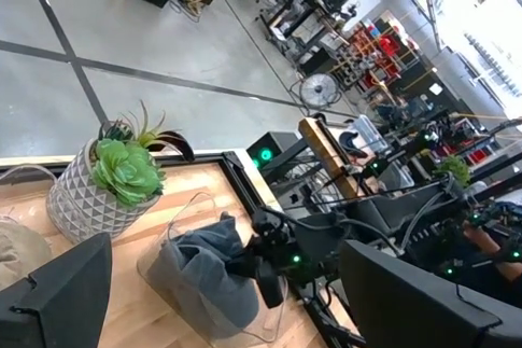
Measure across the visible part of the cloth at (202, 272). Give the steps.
True size ≈ 18.9 cm
Opposite edges: (184, 233), (233, 336)
Size in the image = √((233 − 184)² + (336 − 233)²) = 114 px
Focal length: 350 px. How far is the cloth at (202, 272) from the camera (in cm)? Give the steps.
Depth = focal length × true size ÷ size in the image = 350 × 18.9 ÷ 114 = 58.0 cm
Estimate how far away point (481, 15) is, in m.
4.298
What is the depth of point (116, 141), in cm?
47.9
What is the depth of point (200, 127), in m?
2.822
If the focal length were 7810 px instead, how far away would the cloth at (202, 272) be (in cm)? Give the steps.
Depth = focal length × true size ÷ size in the image = 7810 × 18.9 ÷ 114 = 1294.8 cm
